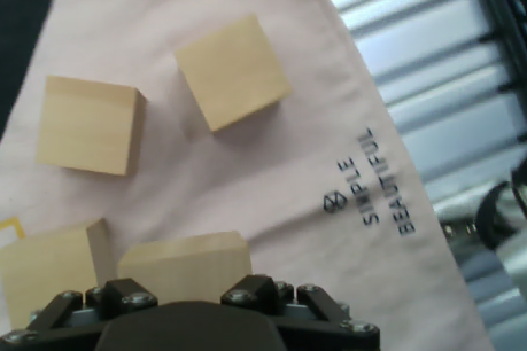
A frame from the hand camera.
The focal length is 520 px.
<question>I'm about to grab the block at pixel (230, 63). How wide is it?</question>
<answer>Roughly 5.9 cm.</answer>
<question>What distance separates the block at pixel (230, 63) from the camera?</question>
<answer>Roughly 34.0 cm.</answer>
